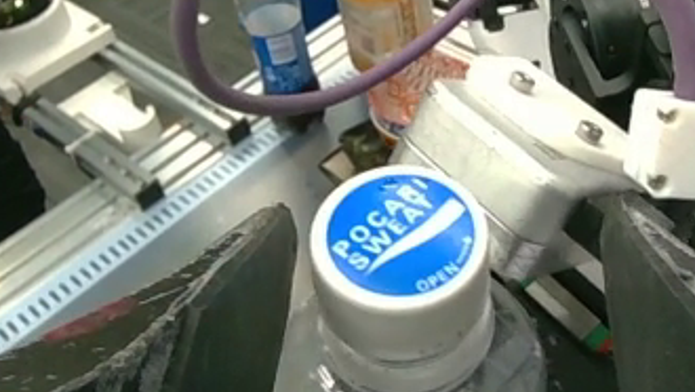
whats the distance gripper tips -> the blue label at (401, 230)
Close to 0.6 inches.
